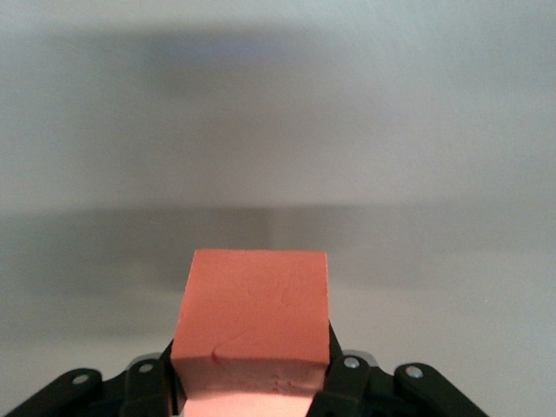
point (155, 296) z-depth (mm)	258
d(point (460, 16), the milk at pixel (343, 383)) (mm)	Not in view.
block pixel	(254, 334)
